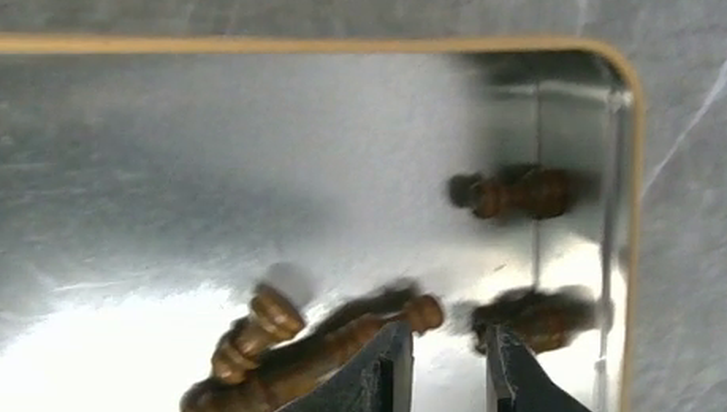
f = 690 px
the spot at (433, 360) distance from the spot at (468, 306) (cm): 2
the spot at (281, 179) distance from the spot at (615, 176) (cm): 9
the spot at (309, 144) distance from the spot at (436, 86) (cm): 4
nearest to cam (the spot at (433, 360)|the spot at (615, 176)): spot at (615, 176)
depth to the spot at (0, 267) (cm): 18
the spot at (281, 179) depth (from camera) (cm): 20
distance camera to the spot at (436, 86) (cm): 20
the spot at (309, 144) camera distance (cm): 20
